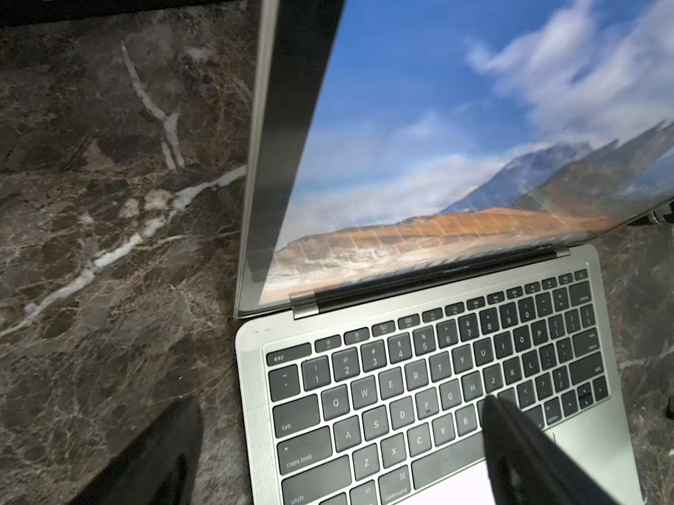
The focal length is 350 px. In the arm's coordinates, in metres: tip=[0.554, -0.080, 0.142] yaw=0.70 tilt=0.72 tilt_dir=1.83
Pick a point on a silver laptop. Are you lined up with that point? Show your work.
Silver laptop: at (511, 78)
Spot straight below the gripper: (274, 346)
Gap right in the image ≈ 0.027 m
Gap up in the image ≈ 0.075 m
Image right, in the arm's axes = (cos(yaw), sin(yaw)) = (cos(0.70), sin(0.70)) = (0.765, 0.644)
Image up, in the arm's axes = (-sin(yaw), cos(yaw)) = (-0.644, 0.765)
Move = gap right * image right + gap up * image up = 0.027 * (0.765, 0.644) + 0.075 * (-0.644, 0.765) = (-0.028, 0.075) m
Target = tip + move = (0.554, -0.080) + (-0.028, 0.075) = (0.526, -0.005) m
Distance to move = sqrt((-0.028)^2 + 0.075^2) = 0.080 m
Lined up (within 0.02 m)? 0.080 >= 0.02, so no
